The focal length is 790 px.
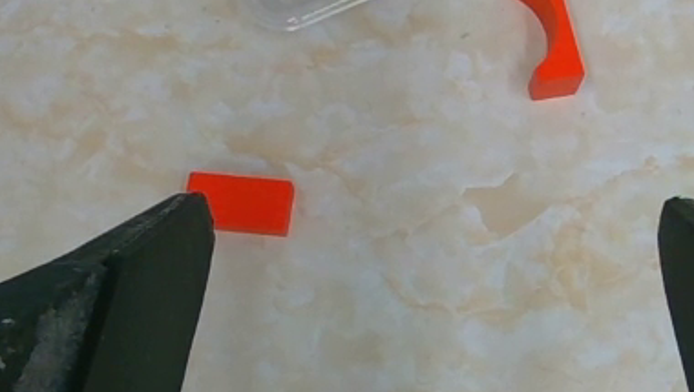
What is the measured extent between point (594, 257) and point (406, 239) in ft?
0.303

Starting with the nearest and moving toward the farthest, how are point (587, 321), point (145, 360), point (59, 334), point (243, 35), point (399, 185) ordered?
point (59, 334) → point (145, 360) → point (587, 321) → point (399, 185) → point (243, 35)

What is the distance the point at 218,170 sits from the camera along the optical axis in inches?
15.99

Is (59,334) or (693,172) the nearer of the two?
(59,334)

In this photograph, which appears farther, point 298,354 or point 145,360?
point 298,354

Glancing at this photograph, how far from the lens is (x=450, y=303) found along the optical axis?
37.9 centimetres

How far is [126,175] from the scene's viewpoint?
16.10 inches

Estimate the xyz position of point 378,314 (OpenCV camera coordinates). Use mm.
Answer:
(16, 55, 380)

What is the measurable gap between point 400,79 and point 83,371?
0.328 meters

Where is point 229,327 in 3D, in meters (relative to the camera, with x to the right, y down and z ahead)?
(-0.054, 0.060, 0.384)

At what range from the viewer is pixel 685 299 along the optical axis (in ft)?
0.426

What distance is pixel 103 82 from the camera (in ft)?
1.393

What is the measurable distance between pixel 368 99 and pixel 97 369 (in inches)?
12.48

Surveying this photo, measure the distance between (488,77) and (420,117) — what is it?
0.140ft

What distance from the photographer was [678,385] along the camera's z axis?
36.1 cm

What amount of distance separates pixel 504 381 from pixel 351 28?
0.651 feet

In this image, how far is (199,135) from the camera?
1.353ft

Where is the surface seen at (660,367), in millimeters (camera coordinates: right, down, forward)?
(147, 80, 364)

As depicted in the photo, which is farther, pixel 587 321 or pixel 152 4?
pixel 152 4

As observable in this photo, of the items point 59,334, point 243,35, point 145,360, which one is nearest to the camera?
point 59,334

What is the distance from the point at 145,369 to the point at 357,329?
0.857 ft

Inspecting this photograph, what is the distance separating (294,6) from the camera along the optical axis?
1.406ft

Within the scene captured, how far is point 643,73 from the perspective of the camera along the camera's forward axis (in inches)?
15.98
